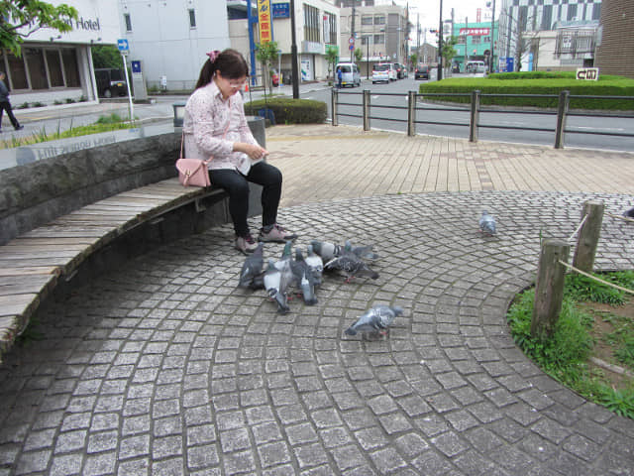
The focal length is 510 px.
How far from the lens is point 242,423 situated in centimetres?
245

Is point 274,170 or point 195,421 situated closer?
point 195,421

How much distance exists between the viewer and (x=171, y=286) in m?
4.04

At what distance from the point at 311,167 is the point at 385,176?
154cm

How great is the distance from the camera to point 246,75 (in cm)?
459

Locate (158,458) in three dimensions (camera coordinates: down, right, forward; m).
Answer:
(0.97, -0.69, 2.25)

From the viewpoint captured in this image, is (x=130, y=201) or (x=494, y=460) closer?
(x=494, y=460)

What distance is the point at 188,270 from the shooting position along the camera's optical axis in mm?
4363

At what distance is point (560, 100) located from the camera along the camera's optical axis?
9.82 metres

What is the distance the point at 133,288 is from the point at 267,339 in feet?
4.61

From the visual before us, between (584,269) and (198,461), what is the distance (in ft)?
10.1

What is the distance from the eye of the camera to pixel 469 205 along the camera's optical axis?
616 centimetres

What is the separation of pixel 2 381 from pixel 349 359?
1.93m

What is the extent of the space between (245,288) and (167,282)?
0.66 metres

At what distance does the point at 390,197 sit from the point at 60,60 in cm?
2818

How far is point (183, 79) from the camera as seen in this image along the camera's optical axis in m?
43.7

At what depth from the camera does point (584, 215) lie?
148 inches

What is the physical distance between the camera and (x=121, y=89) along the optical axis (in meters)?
34.8

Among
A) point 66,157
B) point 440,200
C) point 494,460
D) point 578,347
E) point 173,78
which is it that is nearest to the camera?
point 494,460

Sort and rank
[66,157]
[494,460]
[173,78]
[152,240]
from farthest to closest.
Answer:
[173,78] > [152,240] > [66,157] > [494,460]

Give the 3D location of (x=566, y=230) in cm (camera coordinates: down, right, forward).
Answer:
(-7, 250, 515)

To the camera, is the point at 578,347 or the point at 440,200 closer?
the point at 578,347

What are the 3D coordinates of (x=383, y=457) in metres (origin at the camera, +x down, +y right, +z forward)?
(0.95, 0.29, 2.24)
